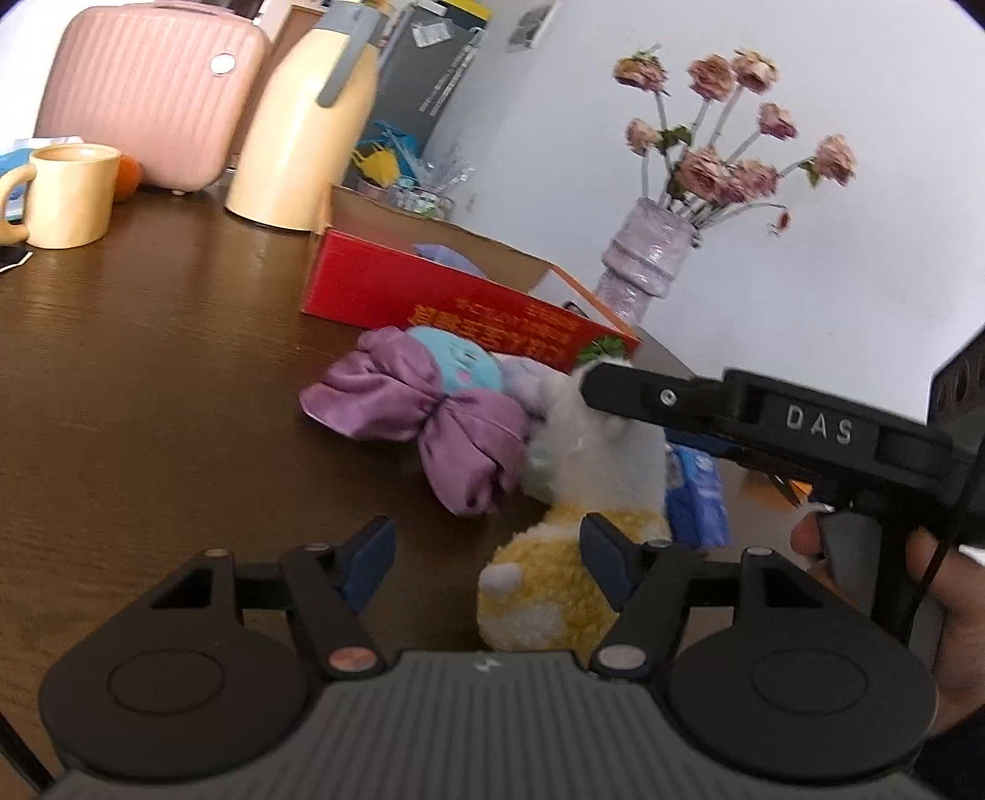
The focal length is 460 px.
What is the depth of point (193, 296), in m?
0.282
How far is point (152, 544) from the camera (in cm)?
13.5
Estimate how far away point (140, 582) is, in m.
0.121
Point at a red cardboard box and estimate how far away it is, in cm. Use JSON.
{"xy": [367, 279], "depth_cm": 33.0}
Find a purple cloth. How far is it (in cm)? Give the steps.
Location: (385, 390)
Endpoints: (340, 360), (518, 480)
Apparent size = sqrt((518 - 340)^2 + (480 - 360)^2) = 215 px
Real size: about 11.6 cm
Depth = focal length * real size / apparent size = 460 * 11.6 / 215 = 24.8 cm
